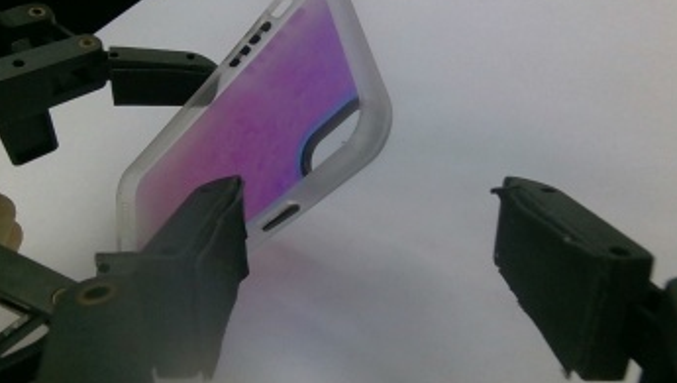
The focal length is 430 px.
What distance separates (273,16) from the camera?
15.1cm

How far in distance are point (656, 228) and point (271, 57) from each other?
176 mm

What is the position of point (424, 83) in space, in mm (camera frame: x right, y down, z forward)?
(55, -69, 271)

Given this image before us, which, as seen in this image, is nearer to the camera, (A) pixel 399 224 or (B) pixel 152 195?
(B) pixel 152 195

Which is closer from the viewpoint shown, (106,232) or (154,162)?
(154,162)

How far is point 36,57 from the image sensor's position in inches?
5.52

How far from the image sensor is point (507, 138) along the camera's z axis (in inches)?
9.09

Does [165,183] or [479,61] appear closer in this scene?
[165,183]

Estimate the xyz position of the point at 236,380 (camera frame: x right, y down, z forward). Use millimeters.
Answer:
(-45, 82, 188)

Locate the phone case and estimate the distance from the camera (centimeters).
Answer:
(261, 120), 14.2 centimeters

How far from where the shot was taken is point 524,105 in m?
0.241

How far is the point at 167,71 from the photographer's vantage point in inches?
6.34

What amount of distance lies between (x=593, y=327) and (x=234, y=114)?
0.413ft

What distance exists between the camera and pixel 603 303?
7.2 centimetres

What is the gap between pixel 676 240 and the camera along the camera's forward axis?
180 mm

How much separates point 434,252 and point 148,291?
0.505 ft

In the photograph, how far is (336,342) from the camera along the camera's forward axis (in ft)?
0.617

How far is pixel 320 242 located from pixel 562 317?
5.81 inches
